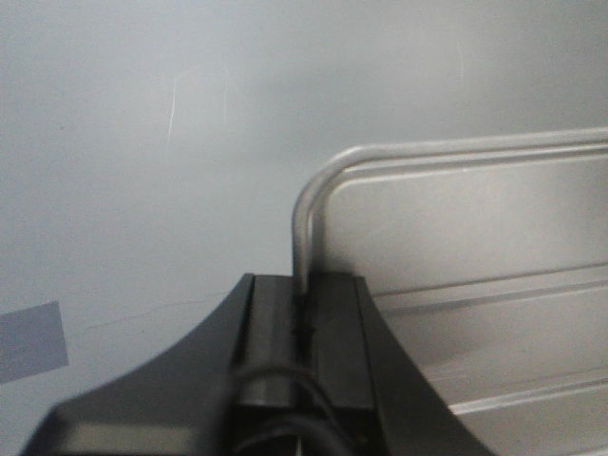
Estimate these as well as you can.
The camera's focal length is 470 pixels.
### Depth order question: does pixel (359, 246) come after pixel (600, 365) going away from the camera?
No

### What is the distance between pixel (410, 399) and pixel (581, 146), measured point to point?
About 96 mm

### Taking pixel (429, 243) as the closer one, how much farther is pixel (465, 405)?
About 22 mm

